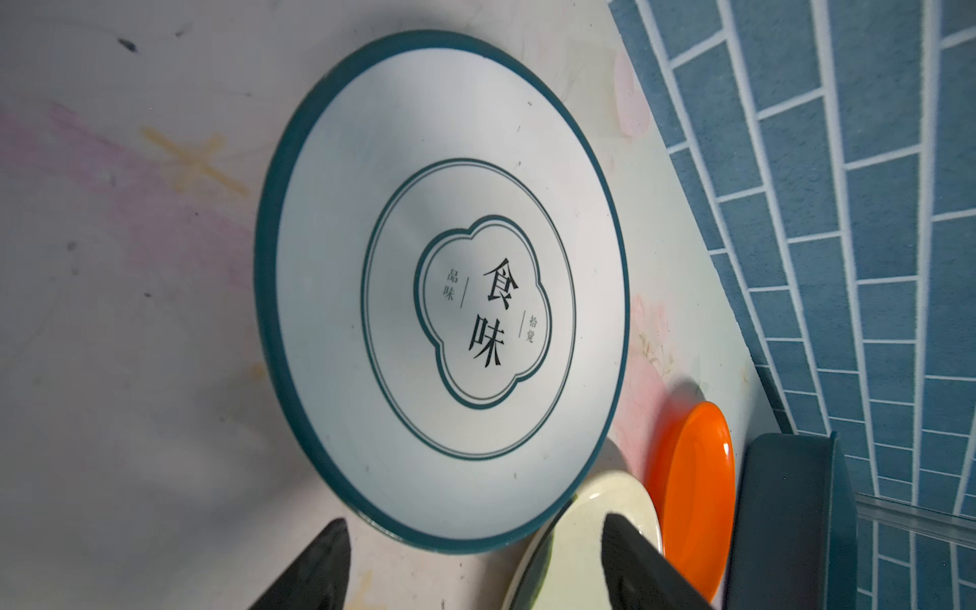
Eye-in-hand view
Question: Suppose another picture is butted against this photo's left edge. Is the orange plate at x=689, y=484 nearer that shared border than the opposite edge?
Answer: no

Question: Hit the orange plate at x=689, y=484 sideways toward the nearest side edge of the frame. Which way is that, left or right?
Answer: right

